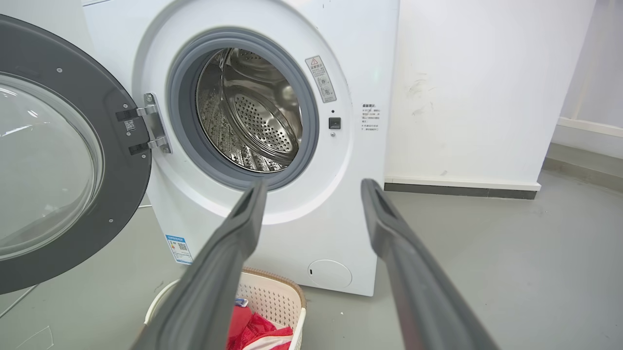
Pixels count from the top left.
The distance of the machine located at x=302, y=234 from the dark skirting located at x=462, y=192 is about 83.5 cm.
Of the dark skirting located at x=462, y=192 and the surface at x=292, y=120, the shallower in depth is the surface at x=292, y=120.
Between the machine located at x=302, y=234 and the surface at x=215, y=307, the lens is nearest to the surface at x=215, y=307.
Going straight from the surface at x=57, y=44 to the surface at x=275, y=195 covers 47.3 cm.
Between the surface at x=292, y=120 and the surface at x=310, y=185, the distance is 40.7 cm.
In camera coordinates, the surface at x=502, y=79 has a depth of 83.3 cm.
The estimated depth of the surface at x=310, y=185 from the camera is 52.7 cm.
